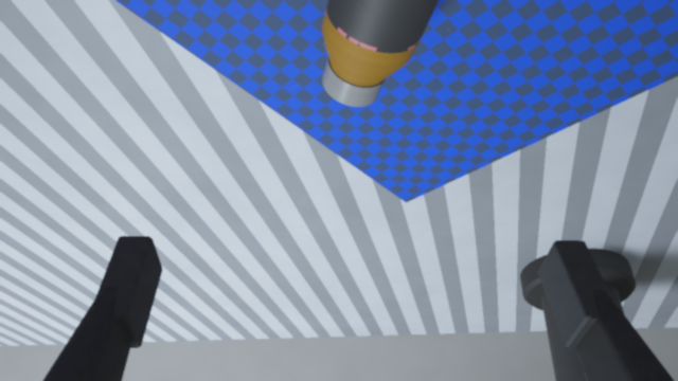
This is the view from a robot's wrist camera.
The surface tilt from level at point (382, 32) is 2 degrees.
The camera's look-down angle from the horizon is 36 degrees.
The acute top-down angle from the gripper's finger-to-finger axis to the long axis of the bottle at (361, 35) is 78 degrees.
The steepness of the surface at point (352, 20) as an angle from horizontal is 33 degrees.
